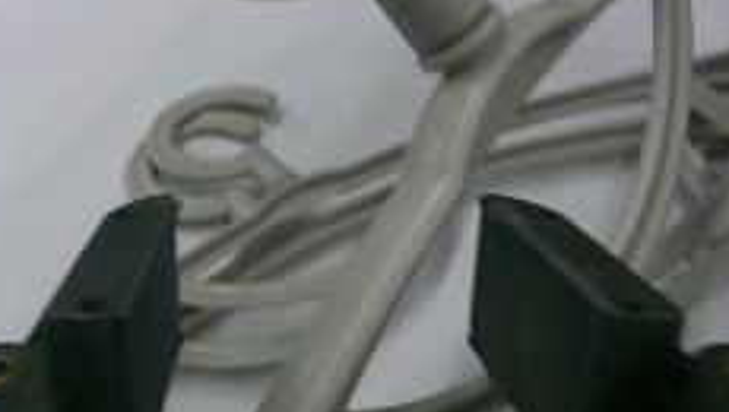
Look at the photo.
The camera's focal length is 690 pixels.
Which has the larger depth value, pixel 581,179 or pixel 112,30? -> Pixel 112,30
depth from camera for pixel 625,33 -> 35 cm
For my depth test, please say which of pixel 134,337 and pixel 14,232 is the farther object. -> Pixel 14,232
Need to know how much deeper pixel 286,20 is than pixel 543,103. -> 6 cm
Estimate the real-world distance between pixel 112,30 and pixel 543,103. -> 22 cm
